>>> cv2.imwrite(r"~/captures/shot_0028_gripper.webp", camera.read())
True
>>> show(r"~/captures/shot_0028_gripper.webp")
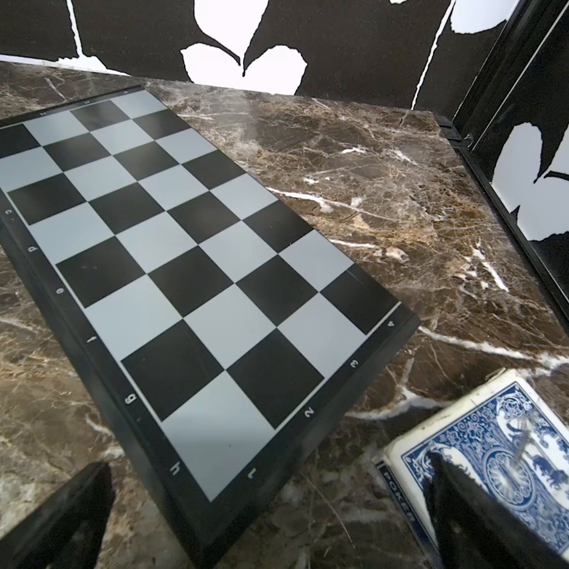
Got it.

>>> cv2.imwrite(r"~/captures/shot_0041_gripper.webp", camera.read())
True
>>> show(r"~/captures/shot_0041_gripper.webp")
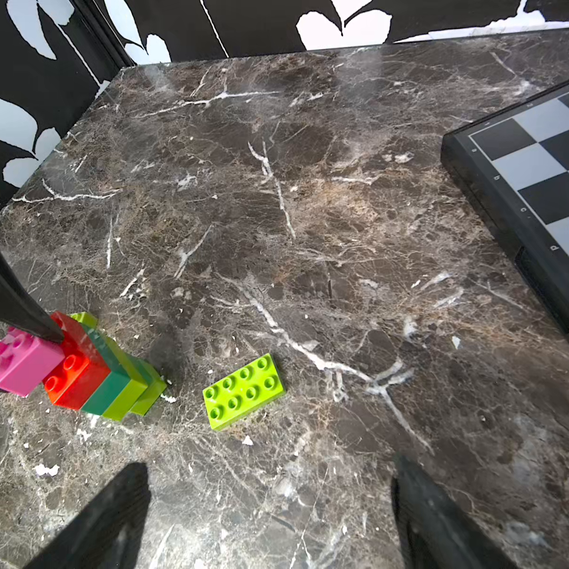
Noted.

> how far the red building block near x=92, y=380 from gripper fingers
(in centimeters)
16.3 cm
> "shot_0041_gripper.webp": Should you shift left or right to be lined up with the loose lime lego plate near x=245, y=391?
left
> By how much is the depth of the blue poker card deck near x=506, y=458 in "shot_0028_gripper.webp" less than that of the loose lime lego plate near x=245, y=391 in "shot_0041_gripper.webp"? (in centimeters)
10.6 cm
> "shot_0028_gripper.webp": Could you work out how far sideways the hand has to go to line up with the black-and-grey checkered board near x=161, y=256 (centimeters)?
left: 5.8 cm
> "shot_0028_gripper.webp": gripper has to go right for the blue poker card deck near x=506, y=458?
yes
